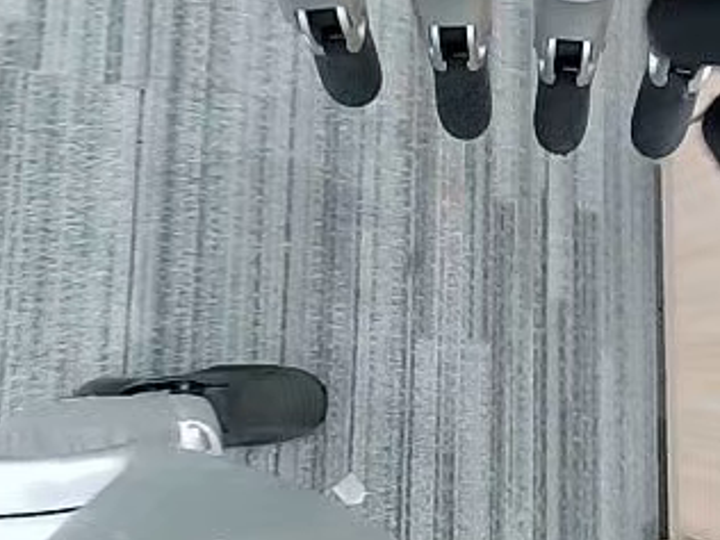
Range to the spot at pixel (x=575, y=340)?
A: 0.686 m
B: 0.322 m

A

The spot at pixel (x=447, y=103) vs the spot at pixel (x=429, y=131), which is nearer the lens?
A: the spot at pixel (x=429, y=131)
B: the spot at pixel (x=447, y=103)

B

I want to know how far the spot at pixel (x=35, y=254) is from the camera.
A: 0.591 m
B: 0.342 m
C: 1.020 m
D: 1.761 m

A

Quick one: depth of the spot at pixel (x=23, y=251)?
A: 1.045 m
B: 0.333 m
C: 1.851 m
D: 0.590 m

D

